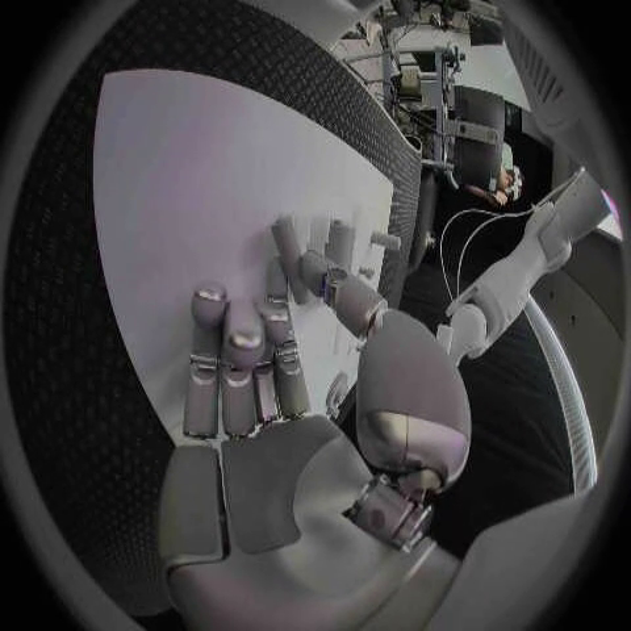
Q: I want to know how far the point at (184, 300) is from the point at (257, 197). I need it in centimeters. Answer in JSON.
A: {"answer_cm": 6.8}
Q: Depth check: which is nearer the camera, the point at (351, 221) or the point at (184, 300)? Answer in JSON.
A: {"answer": "point at (184, 300)"}
Q: quick check: the point at (335, 154) or the point at (179, 335) closer to cam? Answer in JSON.
A: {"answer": "point at (179, 335)"}
